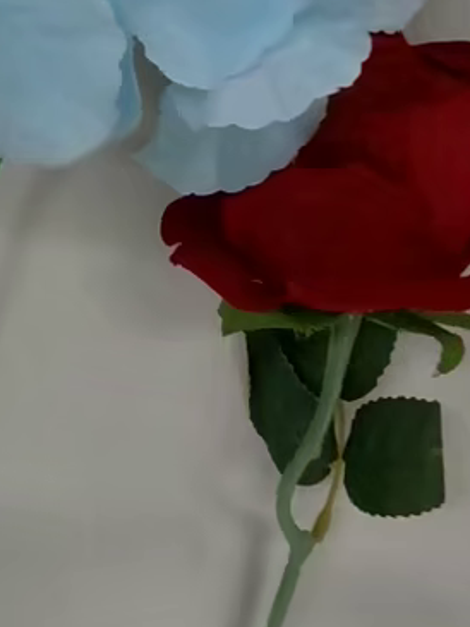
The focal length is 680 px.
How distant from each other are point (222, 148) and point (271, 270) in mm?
29

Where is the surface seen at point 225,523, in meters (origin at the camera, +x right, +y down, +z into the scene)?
(-0.003, 0.068, 0.217)

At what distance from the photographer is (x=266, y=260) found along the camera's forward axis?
14.4 cm

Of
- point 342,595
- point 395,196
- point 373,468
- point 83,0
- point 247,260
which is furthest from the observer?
point 342,595

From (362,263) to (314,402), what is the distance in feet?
0.211

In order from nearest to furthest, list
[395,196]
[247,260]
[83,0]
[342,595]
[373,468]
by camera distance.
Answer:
[83,0]
[395,196]
[247,260]
[373,468]
[342,595]

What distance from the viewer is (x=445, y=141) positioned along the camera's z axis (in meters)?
0.121

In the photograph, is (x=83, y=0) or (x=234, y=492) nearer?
(x=83, y=0)

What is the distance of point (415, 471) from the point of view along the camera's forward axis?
0.577 feet

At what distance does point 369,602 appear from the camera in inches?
8.89

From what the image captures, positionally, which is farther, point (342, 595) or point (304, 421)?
point (342, 595)

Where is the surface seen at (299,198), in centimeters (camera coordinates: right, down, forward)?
(1.2, -2.2, 12.8)

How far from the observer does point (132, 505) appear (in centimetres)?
21.6

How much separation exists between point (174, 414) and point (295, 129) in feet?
0.353

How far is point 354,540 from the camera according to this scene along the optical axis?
21.9 centimetres

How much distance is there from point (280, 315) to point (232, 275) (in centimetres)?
1.5

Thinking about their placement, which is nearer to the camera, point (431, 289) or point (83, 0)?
point (83, 0)

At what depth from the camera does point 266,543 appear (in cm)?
21.9

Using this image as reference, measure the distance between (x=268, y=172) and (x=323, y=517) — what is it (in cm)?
12.6

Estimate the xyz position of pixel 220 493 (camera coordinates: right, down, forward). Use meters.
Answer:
(-0.005, 0.058, 0.214)

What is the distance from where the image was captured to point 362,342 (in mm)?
183

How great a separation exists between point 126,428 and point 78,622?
0.077m

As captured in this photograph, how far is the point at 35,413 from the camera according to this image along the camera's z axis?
0.678ft
